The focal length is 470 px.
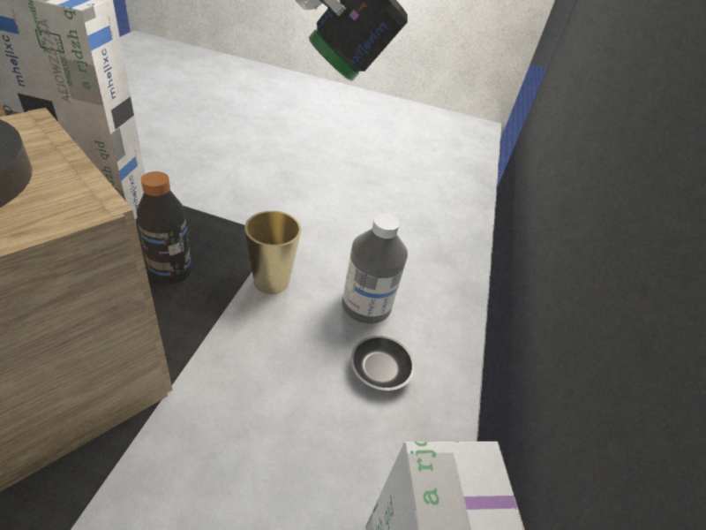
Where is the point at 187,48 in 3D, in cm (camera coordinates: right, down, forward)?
(-41.6, -54.4, 118.1)

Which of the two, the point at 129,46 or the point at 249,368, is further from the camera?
the point at 129,46

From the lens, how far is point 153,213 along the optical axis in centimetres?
54.0

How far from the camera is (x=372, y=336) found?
580 mm

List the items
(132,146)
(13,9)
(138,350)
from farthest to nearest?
1. (132,146)
2. (13,9)
3. (138,350)

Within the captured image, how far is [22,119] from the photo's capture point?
407 millimetres

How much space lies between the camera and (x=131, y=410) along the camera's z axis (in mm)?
473

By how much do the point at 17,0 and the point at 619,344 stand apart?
66.6 cm

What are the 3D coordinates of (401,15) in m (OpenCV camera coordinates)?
(0.054, -0.279, 0.526)

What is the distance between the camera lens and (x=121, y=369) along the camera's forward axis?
42.8 cm

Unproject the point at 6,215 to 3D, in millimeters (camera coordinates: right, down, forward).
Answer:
(-236, -34, 320)

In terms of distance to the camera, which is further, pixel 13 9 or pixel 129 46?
pixel 129 46

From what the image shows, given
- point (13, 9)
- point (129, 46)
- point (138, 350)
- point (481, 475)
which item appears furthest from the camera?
point (129, 46)

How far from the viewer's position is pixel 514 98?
1.075 metres

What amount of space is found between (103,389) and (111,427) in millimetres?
66

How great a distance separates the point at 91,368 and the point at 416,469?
28.5cm

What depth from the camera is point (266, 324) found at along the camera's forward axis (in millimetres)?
589

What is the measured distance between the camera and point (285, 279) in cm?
61.6

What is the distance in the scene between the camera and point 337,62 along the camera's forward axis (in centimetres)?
54.3

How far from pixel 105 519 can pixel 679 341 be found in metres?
0.473

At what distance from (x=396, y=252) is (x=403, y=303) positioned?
0.121 metres

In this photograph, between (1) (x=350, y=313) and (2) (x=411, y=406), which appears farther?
(1) (x=350, y=313)

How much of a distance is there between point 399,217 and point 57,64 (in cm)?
50.8
